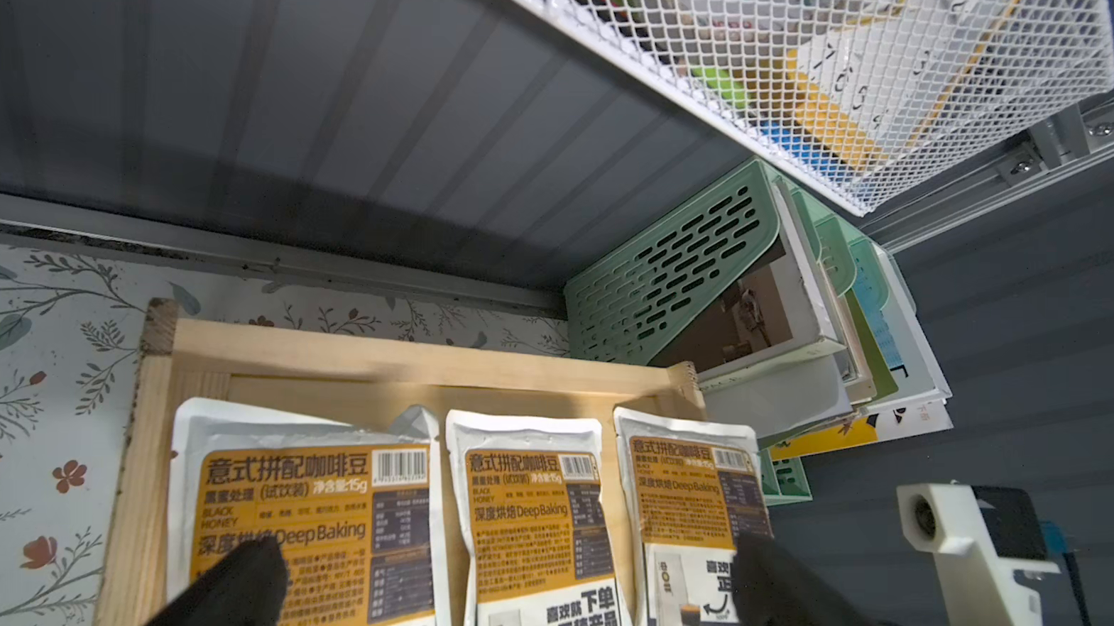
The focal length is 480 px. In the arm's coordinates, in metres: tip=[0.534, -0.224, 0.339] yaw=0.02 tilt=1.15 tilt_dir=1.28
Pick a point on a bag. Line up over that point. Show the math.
Bag: pixel (333, 488)
Where the gripper would land: (349, 586)
Error right in the picture ~ -0.011 m
Error up in the picture ~ 0.026 m
Picture right, in the arm's axes = (cos(yaw), sin(yaw)) = (cos(0.02), sin(0.02)) = (1.000, 0.020)
Picture up, in the arm's axes = (-sin(yaw), cos(yaw)) = (-0.020, 1.000)
Move = error right * picture right + error up * picture up = -0.011 * (1.000, 0.020) + 0.026 * (-0.020, 1.000) = (-0.012, 0.026) m
Goal = tip + move = (0.534, -0.224) + (-0.012, 0.026) = (0.522, -0.198) m
Distance to move = sqrt((-0.012)**2 + 0.026**2) = 0.029 m
Already lined up (within 0.02 m)? 0.029 >= 0.02, so no
